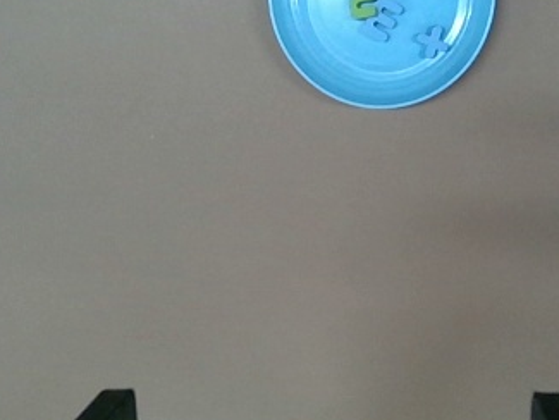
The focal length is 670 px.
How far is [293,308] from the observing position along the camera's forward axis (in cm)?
69.7

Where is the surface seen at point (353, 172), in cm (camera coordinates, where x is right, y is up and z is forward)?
(7.3, 3.6, 64.5)

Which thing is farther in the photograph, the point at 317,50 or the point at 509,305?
the point at 509,305

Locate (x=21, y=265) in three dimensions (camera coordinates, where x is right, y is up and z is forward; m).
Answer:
(-0.263, -0.057, 0.736)

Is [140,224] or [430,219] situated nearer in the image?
[430,219]

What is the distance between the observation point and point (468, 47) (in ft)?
1.887

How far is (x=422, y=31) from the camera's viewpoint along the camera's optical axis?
59.0 centimetres

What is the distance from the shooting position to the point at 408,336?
0.684 m

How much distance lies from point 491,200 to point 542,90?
0.116 m

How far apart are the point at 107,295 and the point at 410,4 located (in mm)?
426

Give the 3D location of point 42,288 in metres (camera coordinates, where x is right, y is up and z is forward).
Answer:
(-0.244, -0.080, 0.739)

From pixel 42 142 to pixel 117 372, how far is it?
0.841 feet

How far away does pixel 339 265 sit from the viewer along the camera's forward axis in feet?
2.214

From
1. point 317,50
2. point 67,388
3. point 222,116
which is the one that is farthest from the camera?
point 67,388

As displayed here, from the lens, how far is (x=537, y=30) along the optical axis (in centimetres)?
57.7

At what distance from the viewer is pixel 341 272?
0.677m

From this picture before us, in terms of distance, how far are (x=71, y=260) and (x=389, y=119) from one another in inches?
14.11

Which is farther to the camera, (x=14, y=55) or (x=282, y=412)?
(x=282, y=412)

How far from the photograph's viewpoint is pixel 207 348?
0.727 m

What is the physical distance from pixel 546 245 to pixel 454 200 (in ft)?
0.334

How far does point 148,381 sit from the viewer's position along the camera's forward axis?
2.463 ft

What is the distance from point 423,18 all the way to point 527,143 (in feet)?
0.505

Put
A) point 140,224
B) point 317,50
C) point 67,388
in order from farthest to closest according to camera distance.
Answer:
point 67,388 → point 140,224 → point 317,50
